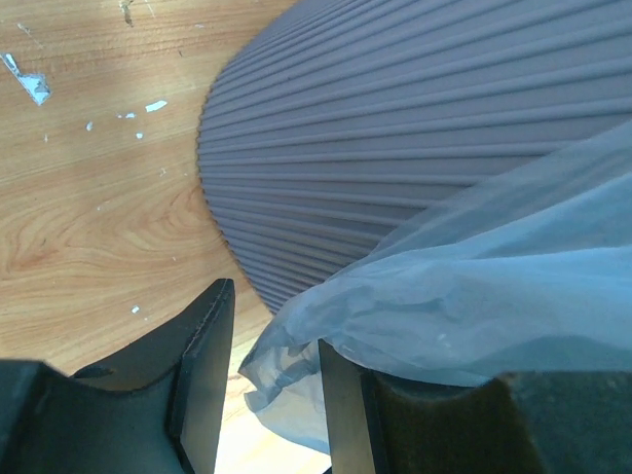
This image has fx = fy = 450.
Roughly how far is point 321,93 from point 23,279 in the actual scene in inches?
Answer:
4.5
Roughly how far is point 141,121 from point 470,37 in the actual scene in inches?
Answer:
4.6
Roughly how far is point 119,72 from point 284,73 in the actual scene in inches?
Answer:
2.5
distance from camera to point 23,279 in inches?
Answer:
5.5
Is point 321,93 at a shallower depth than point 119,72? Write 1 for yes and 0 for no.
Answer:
1
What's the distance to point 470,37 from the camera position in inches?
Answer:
3.8
